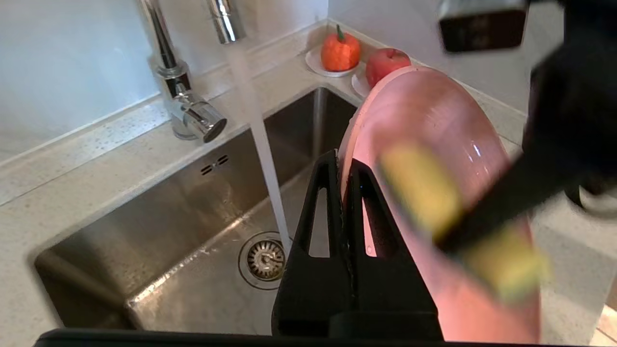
What's the camera's distance to point <49, 30>? (in m) No need to be exact.
About 0.35 metres.

Is point <65, 61> at less than 0.22 metres from the camera?
No.

Estimate the camera's range to point <386, 150>. (in m) No need to be exact.
About 0.17 metres.

Need the farther of the sink near <158, 232> and point <23, 291> from the camera.
The sink near <158, 232>.

Give me the range from the camera to point <166, 308>. (in m) No need to be exact.
About 0.56 metres.

Is point <384, 226> located more distant from the camera compared to point <362, 22>?
No.

Give me the direct distance from point <362, 22> to the sink near <158, 232>. (in m) No need to be exact.
About 0.53 metres.

